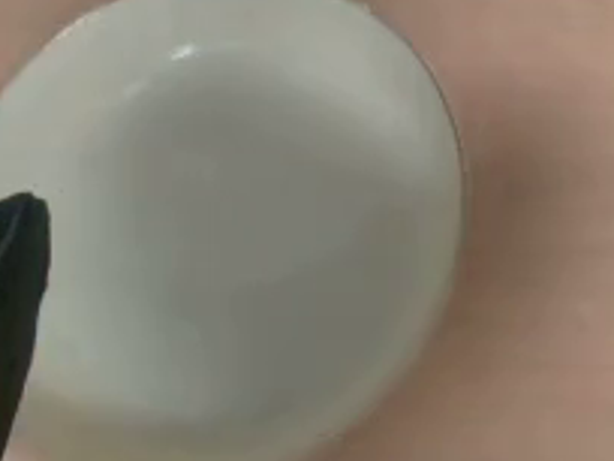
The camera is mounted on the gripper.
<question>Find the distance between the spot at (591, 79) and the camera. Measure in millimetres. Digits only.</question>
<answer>278</answer>
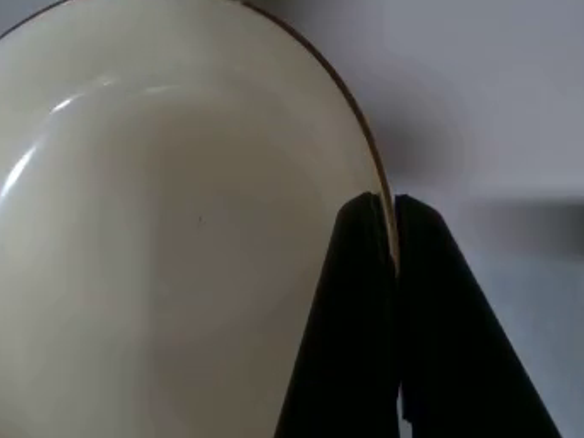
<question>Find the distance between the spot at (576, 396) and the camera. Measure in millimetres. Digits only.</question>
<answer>571</answer>
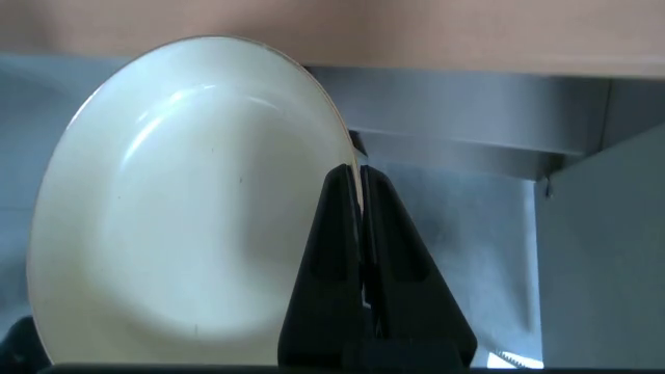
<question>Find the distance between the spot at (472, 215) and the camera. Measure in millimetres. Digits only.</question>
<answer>819</answer>
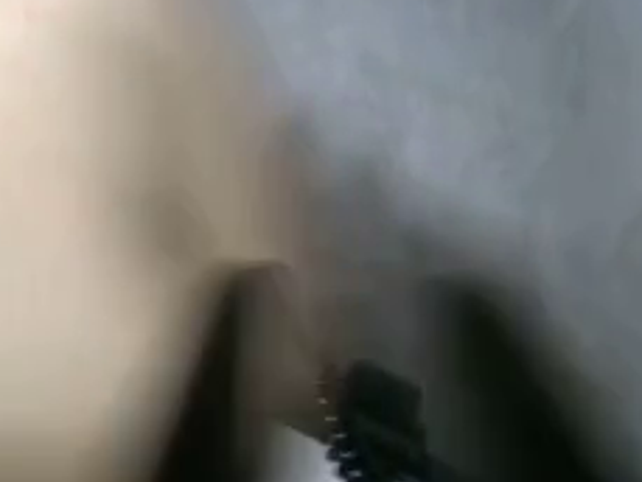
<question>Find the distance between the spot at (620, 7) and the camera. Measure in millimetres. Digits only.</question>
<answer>656</answer>
